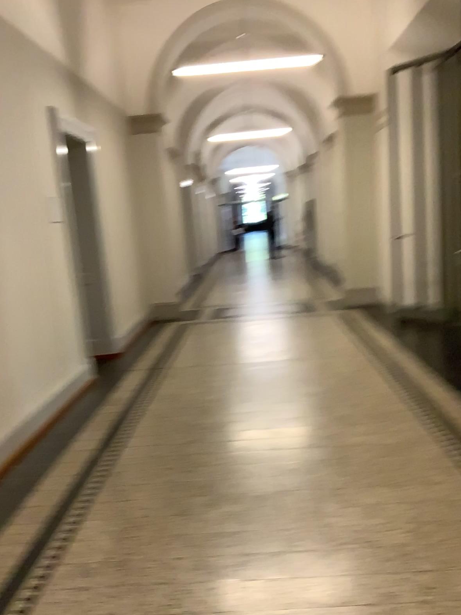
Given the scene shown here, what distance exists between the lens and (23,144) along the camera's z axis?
15.5ft

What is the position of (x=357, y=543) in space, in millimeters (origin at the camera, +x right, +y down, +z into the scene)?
(554, 1026, 2690)

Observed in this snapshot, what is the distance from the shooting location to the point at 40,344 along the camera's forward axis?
473 cm

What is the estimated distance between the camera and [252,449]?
3914 mm

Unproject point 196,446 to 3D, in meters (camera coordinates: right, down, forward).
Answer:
(-0.22, 0.90, 4.03)

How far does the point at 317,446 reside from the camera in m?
3.88

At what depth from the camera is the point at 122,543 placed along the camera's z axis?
2.86 meters

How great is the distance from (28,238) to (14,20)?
65.9 inches

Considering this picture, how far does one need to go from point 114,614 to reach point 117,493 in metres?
1.10

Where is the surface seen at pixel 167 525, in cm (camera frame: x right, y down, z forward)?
(-31, 105, 299)

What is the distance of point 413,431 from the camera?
158 inches

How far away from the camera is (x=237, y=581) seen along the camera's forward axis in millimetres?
2471

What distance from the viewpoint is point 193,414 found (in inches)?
185

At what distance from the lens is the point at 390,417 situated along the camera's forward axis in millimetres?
4329
